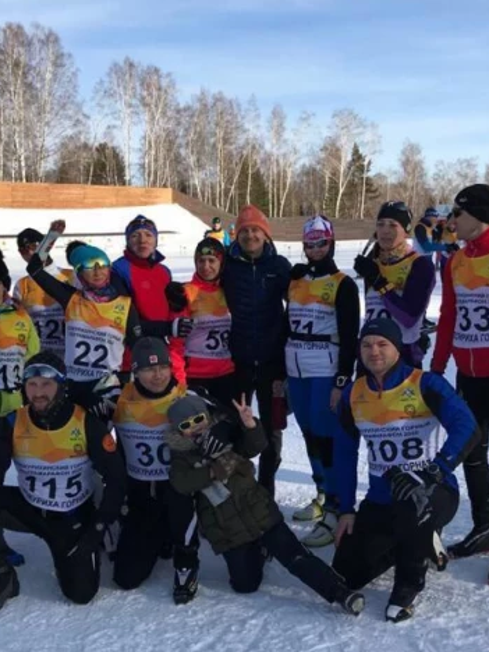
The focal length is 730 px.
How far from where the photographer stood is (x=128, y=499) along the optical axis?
169 inches

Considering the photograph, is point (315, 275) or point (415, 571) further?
point (315, 275)

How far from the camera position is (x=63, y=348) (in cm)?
557

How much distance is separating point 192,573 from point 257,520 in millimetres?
473

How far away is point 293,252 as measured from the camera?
30909 mm

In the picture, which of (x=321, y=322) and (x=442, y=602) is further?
(x=321, y=322)

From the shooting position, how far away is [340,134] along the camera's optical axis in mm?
62388

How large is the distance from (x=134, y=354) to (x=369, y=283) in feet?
5.27

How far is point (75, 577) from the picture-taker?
12.6 ft

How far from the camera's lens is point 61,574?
3884 millimetres

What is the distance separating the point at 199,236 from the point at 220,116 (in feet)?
77.3

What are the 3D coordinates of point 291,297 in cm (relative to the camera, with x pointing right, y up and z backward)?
(30, 18, -476)

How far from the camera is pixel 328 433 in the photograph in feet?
15.4

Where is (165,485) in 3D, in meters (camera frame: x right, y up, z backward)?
(-0.46, -0.93, -4.22)

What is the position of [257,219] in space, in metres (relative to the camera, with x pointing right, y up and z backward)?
(0.08, 0.70, -4.88)

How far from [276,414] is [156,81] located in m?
48.2

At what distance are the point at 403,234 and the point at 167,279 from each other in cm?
160

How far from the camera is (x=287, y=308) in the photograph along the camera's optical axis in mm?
4811

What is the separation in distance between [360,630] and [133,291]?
2.56 metres

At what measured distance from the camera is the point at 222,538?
3900mm

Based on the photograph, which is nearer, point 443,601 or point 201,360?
point 443,601
